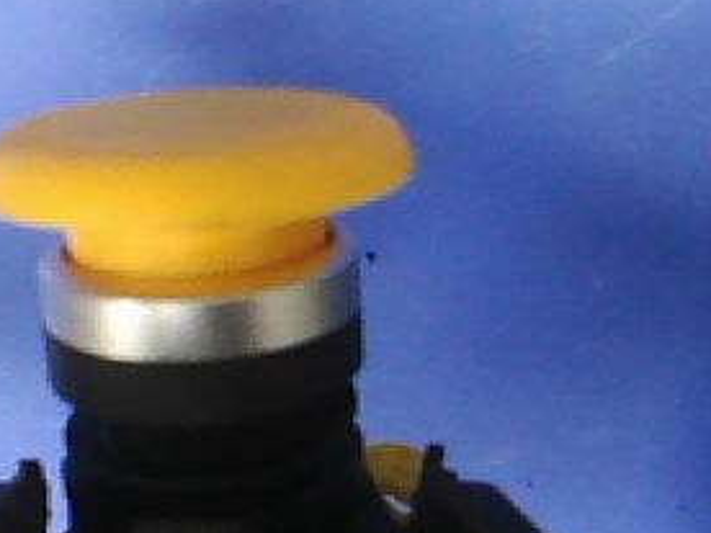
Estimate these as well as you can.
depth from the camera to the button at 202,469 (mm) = 111
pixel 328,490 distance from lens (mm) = 116
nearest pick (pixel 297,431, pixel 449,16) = pixel 297,431
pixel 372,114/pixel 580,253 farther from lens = pixel 580,253
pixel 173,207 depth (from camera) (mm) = 104
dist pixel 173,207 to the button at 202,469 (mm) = 24
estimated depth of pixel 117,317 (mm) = 107
